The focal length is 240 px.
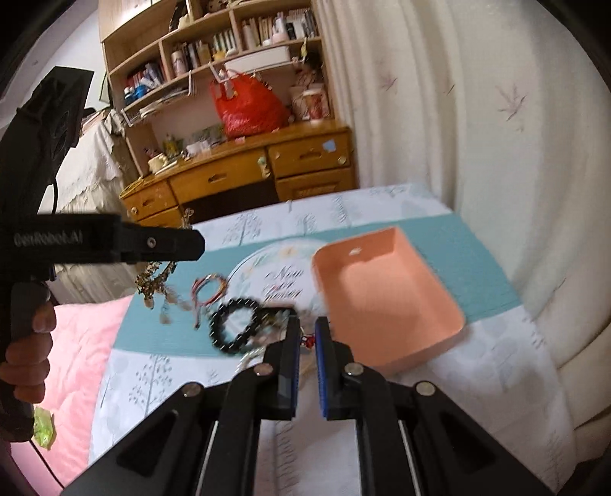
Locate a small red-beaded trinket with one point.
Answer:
(307, 339)

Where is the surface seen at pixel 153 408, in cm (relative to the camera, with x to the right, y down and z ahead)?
(-20.0, 19.0, 21.1)

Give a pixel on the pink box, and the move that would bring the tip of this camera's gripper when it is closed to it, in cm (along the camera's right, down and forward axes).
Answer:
(382,301), offset (9.4, 1.2, 15.3)

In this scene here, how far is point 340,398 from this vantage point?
6.5cm

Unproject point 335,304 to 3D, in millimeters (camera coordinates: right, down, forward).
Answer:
(36, 52, 290)

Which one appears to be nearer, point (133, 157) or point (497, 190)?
point (497, 190)

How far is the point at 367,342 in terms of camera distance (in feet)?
0.798

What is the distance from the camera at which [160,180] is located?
0.895m

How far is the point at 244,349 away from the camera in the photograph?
0.876ft

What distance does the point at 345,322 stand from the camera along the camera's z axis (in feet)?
0.875

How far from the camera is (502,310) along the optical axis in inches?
8.78

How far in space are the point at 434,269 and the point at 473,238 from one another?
0.395 ft

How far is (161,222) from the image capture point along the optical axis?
1041mm

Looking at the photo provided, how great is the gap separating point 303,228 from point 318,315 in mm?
196

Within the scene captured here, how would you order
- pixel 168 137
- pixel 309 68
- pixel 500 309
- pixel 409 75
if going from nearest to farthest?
pixel 500 309, pixel 409 75, pixel 309 68, pixel 168 137

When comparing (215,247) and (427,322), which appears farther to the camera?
(215,247)

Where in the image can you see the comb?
[152, 280]

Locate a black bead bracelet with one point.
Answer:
(233,324)

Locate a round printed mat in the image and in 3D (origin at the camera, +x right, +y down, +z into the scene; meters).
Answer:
(282, 275), at (-0.036, 0.019, 0.352)

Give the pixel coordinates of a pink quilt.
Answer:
(84, 343)

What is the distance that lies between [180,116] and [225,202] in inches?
31.25

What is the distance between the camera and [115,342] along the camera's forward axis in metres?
0.300

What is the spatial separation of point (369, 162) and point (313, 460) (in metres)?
0.836
